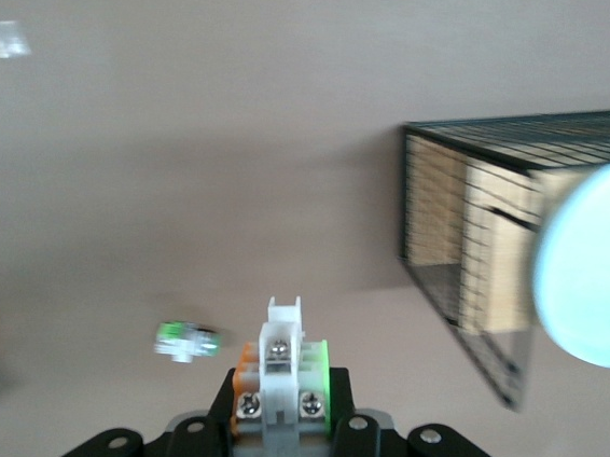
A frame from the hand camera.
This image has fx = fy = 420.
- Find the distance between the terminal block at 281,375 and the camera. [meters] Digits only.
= 0.123
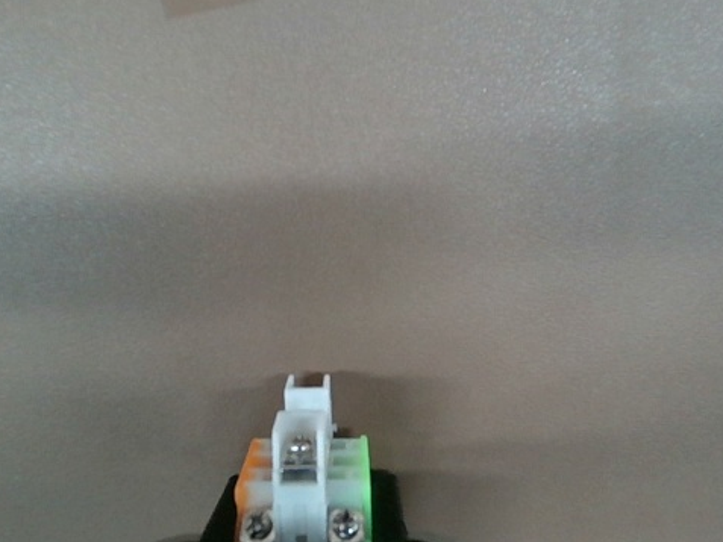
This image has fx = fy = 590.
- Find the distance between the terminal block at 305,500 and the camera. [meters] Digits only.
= 0.121
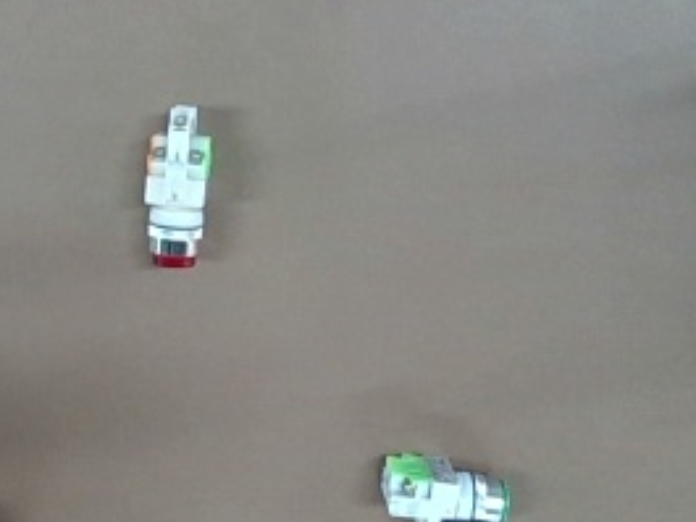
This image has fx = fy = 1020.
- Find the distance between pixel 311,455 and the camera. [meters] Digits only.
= 0.573
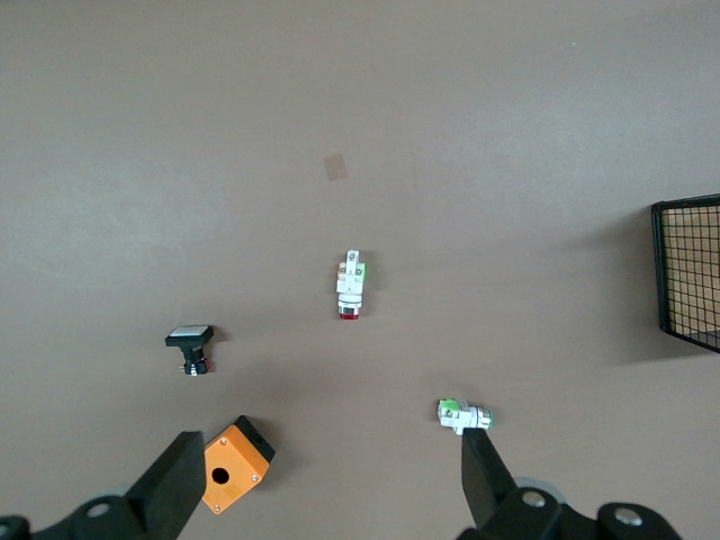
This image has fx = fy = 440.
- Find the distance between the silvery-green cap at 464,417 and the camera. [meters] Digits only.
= 0.520
